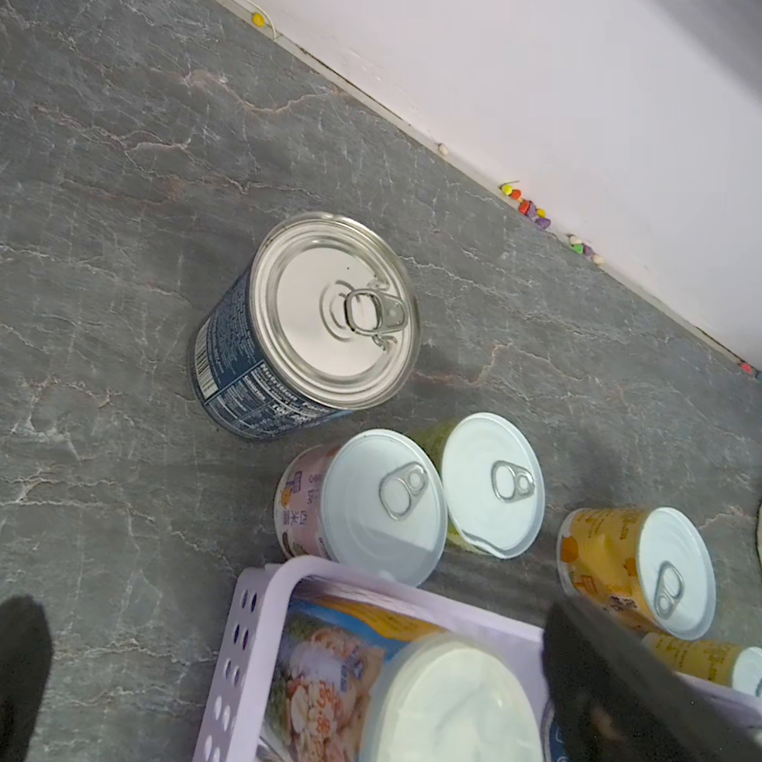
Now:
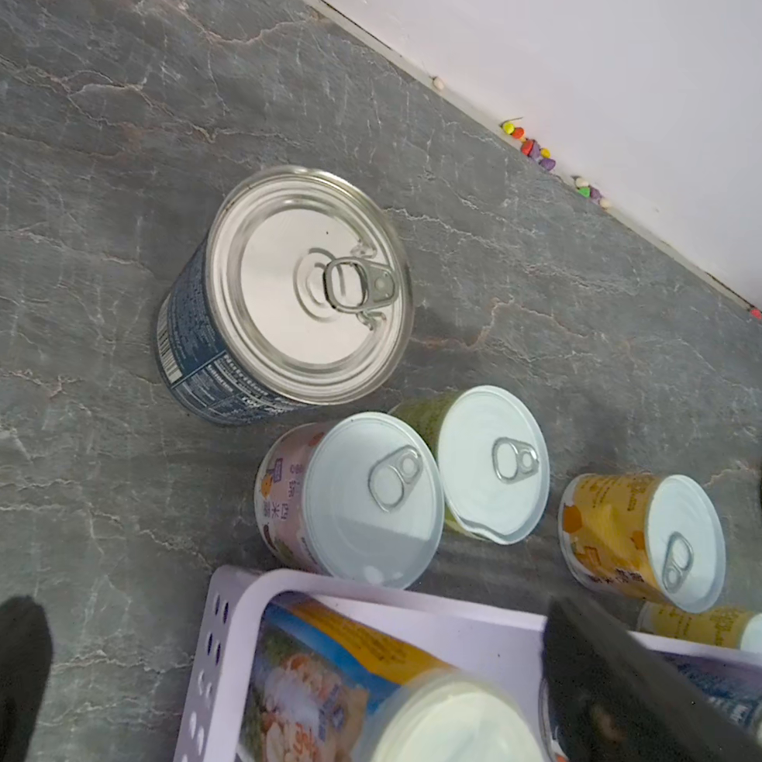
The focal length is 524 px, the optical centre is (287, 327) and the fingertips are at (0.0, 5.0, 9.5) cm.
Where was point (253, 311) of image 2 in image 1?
[286, 328]
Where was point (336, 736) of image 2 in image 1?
[357, 683]
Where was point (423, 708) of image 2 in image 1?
[432, 656]
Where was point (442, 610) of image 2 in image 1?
[448, 611]
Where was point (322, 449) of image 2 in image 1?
[338, 460]
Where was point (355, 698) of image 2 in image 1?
[373, 652]
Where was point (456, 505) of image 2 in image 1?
[458, 520]
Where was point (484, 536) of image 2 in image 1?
[484, 549]
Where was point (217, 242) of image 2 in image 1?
[259, 270]
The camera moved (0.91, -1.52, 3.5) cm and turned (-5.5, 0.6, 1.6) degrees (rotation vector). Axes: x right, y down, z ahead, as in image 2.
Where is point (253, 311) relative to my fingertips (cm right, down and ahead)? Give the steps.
Same point in image 1: (286, 328)
Lens distortion: small
With the camera's turn undone = (286, 328) rotated by (5.5, -0.6, -1.6) degrees = (280, 278)
Shift in y = 278 - 311 = -33 px
Pixels from centre = 278 - 327 = -49 px
Depth = (focal length * move down - pixels from centre * move ahead) / shift = (524 * (-1.52) - (-49) * 3.5) / (-33) = (-796.48 - (-171.5)) / (-33) = -624.98 / (-33) = 18.9 cm
Right of the camera = (x - centre x) * depth / focal length = (253 - 287) * 18.9 / 524 = -1.2 cm
Down from the camera = (y - centre y) * depth / focal length = (311 - 327) * 18.9 / 524 = -0.6 cm
Offset = (right, down, depth) - fingertips = (-1.2, -0.6, 18.9) - (0.0, 5.0, 9.5) = (-1.2, -5.6, 9.4) cm
Between the fingers? no
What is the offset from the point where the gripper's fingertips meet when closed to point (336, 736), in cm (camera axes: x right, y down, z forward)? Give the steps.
Same point in image 1: (357, 683)
Lens distortion: small
With the camera's turn undone = (357, 683) rotated by (5.5, -0.6, -1.6) degrees = (356, 612)
Shift in y = 612 - 736 = -124 px
Pixels from centre = 612 - 327 = 285 px
Depth = (focal length * move down - pixels from centre * move ahead) / shift = (524 * (-1.52) - 285 * 3.5) / (-124) = (-796.48 - 997.5) / (-124) = -1793.98 / (-124) = 14.5 cm
Right of the camera ~ 1.4 cm
Down from the camera ~ 10.7 cm
Offset = (right, down, depth) - fingertips = (1.4, 10.7, 14.5) - (0.0, 5.0, 9.5) = (1.4, 5.7, 5.0) cm
Between the fingers? no
